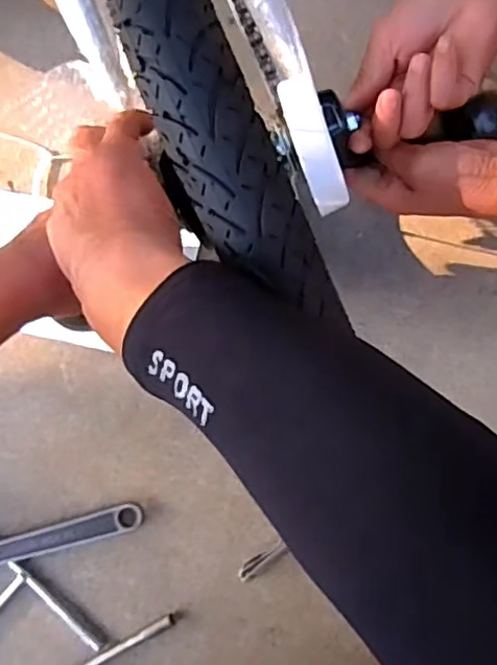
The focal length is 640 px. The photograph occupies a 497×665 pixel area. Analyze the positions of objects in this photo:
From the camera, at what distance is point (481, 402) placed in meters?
0.562

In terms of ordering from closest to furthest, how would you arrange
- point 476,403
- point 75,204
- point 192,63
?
1. point 192,63
2. point 75,204
3. point 476,403

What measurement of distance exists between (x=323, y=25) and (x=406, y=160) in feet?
0.840

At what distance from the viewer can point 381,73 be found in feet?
1.342

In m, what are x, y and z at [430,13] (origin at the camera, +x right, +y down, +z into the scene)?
(0.115, -0.202, 0.386)

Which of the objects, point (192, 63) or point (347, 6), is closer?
point (192, 63)

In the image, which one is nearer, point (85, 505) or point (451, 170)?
point (451, 170)

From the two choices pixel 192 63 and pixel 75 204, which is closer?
pixel 192 63

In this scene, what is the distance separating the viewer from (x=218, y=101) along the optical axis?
27.4 centimetres

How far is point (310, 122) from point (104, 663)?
1.693 feet

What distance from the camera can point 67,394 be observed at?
64.6 centimetres

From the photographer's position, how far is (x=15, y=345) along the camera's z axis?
65.3cm

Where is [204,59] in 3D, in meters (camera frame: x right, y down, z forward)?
(-0.018, -0.118, 0.276)

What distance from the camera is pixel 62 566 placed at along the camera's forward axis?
63.3cm

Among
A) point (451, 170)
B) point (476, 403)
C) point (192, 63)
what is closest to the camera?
point (192, 63)

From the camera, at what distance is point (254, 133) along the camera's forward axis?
0.929ft

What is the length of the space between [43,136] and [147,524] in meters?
0.362

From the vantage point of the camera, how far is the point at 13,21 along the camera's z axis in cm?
67.7

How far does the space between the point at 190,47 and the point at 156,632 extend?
1.696 feet

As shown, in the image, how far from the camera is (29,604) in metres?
0.630

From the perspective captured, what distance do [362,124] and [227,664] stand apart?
1.599 feet

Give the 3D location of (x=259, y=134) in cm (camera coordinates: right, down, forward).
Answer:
(0.6, -8.9, 28.6)

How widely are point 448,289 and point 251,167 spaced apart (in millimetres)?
353
